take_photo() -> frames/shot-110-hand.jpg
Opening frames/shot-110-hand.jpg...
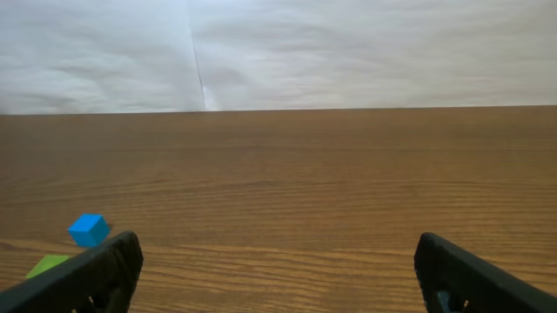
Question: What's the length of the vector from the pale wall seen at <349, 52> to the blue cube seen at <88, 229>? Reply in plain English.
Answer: As the crow flies, the pale wall seen at <349, 52> to the blue cube seen at <88, 229> is 20.2 inches.

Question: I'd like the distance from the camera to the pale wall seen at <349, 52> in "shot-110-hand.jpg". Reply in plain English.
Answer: Looking through the camera, the pale wall seen at <349, 52> in "shot-110-hand.jpg" is about 21.8 inches away.

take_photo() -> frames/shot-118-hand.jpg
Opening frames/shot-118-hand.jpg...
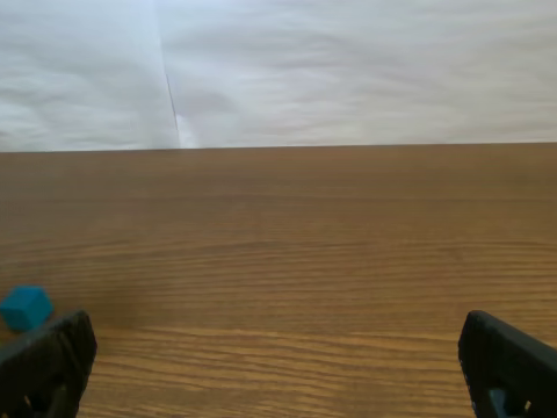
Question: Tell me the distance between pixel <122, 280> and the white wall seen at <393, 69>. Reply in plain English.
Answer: Between pixel <122, 280> and the white wall seen at <393, 69>, the distance is 18.1 inches.

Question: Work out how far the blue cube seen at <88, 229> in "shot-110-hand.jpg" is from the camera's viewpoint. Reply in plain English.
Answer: Along the camera's viewing axis, the blue cube seen at <88, 229> in "shot-110-hand.jpg" is 12.6 inches out.

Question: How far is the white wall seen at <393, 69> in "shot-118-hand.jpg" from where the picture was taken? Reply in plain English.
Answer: From the look of it, the white wall seen at <393, 69> in "shot-118-hand.jpg" is 21.9 inches from the camera.

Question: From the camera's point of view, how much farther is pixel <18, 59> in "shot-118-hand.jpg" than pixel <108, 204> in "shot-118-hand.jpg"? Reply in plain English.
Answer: Taking pixel <108, 204> in "shot-118-hand.jpg" as the reference, pixel <18, 59> in "shot-118-hand.jpg" is farther away by 3.5 inches.

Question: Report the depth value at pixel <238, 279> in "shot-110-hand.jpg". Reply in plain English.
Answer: The camera is separated from pixel <238, 279> in "shot-110-hand.jpg" by 11.2 inches.

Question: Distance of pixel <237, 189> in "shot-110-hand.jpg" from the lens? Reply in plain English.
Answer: Seen from the camera, pixel <237, 189> in "shot-110-hand.jpg" lies at a depth of 16.0 inches.

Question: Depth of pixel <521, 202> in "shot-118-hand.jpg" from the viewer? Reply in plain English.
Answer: Pixel <521, 202> in "shot-118-hand.jpg" sits 17.9 inches from the camera.

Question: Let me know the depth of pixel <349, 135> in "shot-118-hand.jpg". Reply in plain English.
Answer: Pixel <349, 135> in "shot-118-hand.jpg" is at a depth of 24.3 inches.

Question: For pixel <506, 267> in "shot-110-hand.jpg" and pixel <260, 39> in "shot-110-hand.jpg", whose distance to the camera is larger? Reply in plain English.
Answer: Between pixel <506, 267> in "shot-110-hand.jpg" and pixel <260, 39> in "shot-110-hand.jpg", the more distant from the lens is pixel <260, 39> in "shot-110-hand.jpg".

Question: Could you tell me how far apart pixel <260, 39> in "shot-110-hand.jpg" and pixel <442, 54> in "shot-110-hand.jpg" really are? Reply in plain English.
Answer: A straight line from pixel <260, 39> in "shot-110-hand.jpg" to pixel <442, 54> in "shot-110-hand.jpg" would be 13.8 inches long.

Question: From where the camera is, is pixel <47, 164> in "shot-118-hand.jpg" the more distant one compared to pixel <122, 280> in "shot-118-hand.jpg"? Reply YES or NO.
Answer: YES

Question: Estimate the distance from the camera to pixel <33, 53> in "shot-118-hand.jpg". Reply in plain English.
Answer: Pixel <33, 53> in "shot-118-hand.jpg" appears at a camera distance of 23.2 inches.

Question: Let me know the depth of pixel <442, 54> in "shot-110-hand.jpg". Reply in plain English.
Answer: Along the camera's viewing axis, pixel <442, 54> in "shot-110-hand.jpg" is 21.3 inches out.

